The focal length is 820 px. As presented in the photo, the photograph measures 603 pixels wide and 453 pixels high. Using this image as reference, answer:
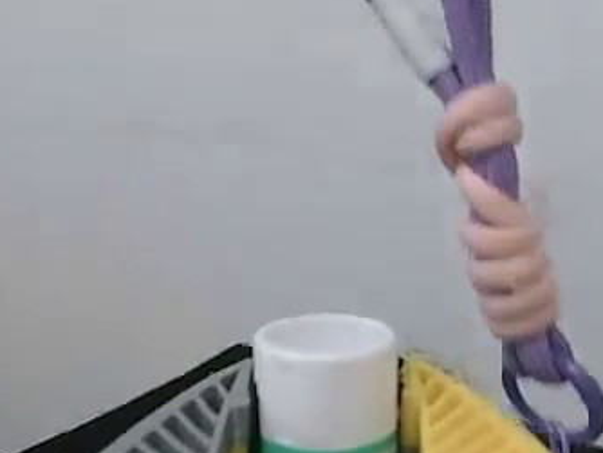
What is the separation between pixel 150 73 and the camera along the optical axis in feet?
3.038

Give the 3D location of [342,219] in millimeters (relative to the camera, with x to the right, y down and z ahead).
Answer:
(40, -7, 805)

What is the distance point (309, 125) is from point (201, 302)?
24.9 centimetres

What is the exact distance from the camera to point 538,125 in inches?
26.59

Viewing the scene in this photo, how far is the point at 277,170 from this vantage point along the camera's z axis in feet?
2.765

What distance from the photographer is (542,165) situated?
67.9 centimetres

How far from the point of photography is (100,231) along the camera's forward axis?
1010 mm

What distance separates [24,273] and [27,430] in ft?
0.703

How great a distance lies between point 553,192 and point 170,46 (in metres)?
0.454

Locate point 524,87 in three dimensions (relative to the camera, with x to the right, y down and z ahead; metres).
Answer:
(0.187, -0.117, 0.677)

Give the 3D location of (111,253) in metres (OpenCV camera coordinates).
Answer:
(-0.229, 0.032, 1.004)

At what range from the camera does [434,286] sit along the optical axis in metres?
0.759

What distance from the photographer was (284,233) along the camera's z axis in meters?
0.848

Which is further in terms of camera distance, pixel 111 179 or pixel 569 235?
pixel 111 179

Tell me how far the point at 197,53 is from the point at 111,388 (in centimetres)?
43.1

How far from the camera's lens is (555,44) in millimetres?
656

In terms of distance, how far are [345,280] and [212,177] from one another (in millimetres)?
194

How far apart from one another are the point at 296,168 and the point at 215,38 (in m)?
0.170

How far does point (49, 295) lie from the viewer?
1.079m

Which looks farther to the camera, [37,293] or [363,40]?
[37,293]
